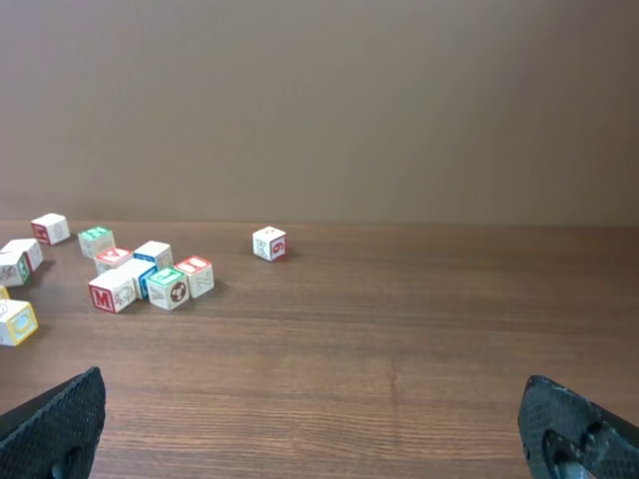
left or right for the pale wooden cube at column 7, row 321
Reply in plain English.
Left, no doubt.
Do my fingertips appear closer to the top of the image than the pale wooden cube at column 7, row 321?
No.
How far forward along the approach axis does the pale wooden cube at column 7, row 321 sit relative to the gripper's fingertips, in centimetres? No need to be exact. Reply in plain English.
24 cm more.
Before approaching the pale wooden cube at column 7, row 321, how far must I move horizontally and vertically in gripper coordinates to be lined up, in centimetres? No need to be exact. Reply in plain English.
Move 27 cm left and 15 cm down.
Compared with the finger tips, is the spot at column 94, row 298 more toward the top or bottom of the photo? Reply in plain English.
The spot at column 94, row 298 is closer to the top edge than the finger tips.
